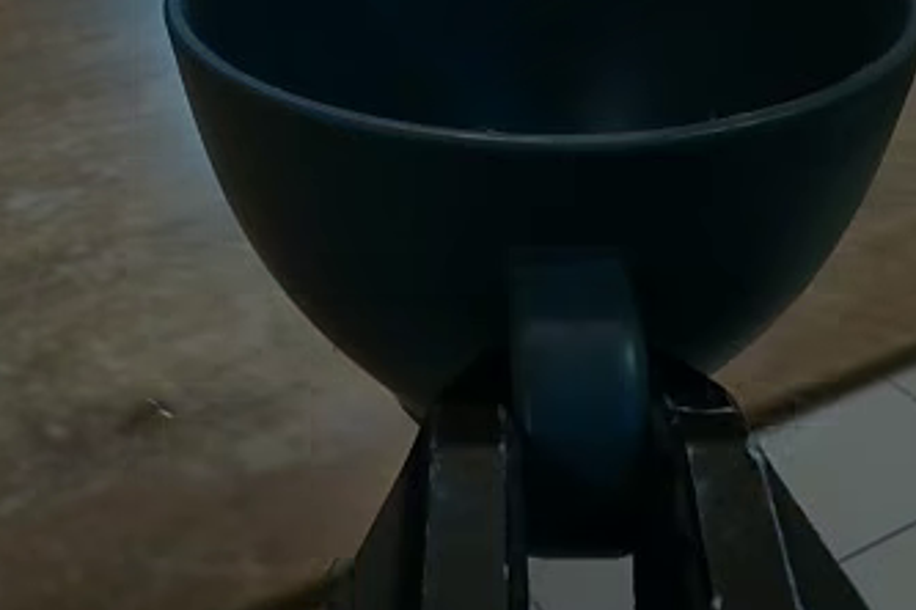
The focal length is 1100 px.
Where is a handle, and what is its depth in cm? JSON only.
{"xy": [581, 388], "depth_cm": 9.2}
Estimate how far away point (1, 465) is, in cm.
22.1
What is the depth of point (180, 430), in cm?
22.7
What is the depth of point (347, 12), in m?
0.178
